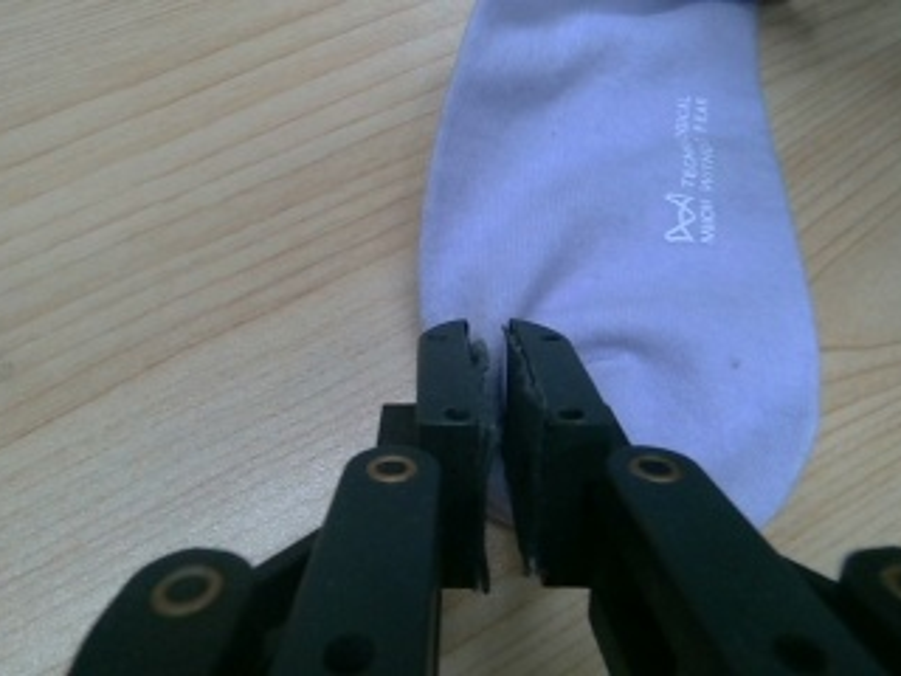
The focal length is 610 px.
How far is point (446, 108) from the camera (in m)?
0.13
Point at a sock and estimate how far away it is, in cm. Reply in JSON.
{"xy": [609, 226], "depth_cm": 11.6}
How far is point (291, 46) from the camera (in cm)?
15.5
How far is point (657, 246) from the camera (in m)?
0.11
